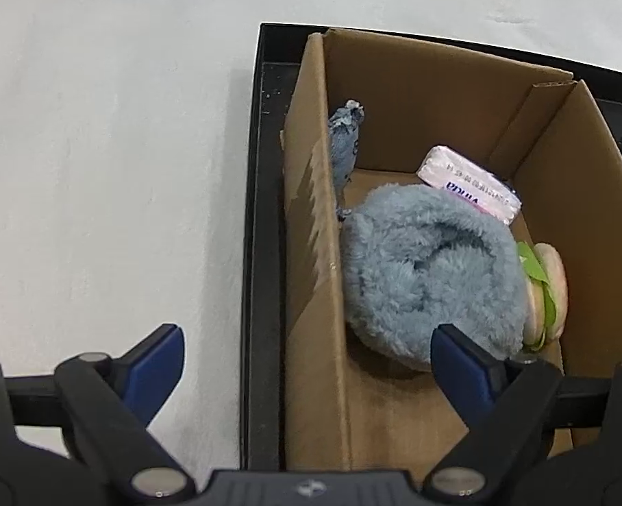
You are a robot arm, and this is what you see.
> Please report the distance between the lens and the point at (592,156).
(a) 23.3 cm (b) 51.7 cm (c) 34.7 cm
(a) 23.3 cm
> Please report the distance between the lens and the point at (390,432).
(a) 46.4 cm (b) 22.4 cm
(b) 22.4 cm
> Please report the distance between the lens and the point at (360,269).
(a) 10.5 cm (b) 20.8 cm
(b) 20.8 cm
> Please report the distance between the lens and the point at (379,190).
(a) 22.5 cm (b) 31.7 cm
(a) 22.5 cm
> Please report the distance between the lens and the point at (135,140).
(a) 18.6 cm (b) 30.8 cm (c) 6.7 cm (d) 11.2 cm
(b) 30.8 cm
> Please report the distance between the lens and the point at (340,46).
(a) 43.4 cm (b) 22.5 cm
(b) 22.5 cm
